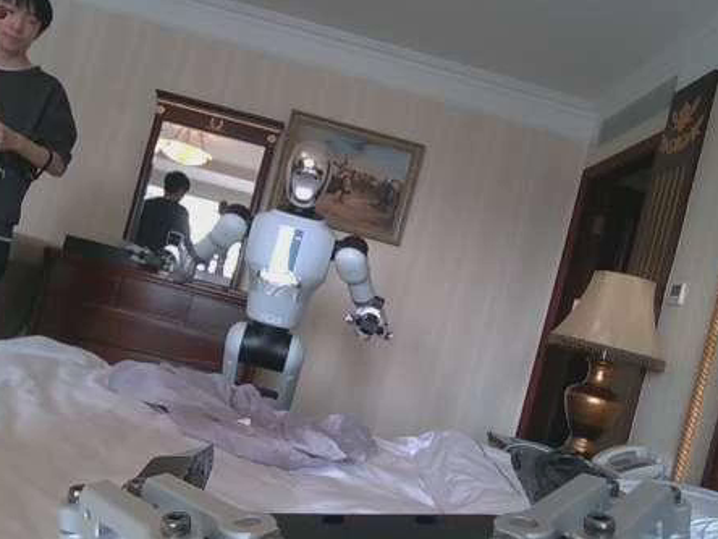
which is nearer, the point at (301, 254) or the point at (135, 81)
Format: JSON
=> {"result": "point at (301, 254)"}
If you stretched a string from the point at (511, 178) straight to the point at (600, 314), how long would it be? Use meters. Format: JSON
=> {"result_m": 1.58}
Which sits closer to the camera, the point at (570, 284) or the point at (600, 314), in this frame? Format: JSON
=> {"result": "point at (600, 314)"}
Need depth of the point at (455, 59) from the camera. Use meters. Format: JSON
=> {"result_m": 3.75}
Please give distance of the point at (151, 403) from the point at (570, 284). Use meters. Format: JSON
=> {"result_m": 2.92}
